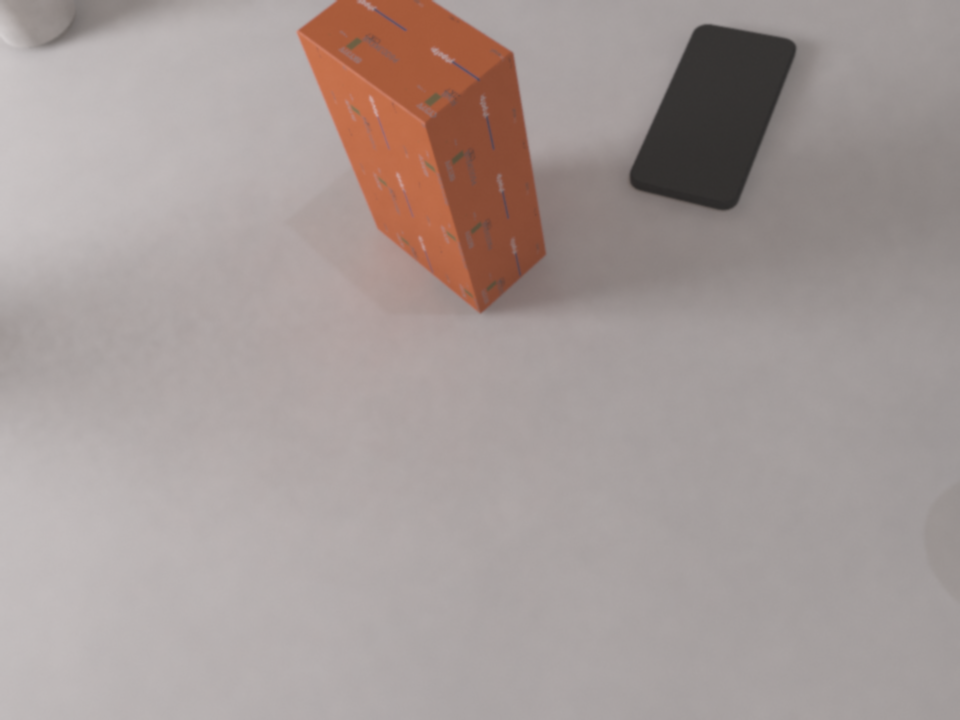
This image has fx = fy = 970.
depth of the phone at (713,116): 68 centimetres
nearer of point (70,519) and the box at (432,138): the box at (432,138)
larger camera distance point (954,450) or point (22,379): point (22,379)
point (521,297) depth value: 64 centimetres
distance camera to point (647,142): 67 centimetres
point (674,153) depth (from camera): 67 centimetres
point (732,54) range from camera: 70 centimetres
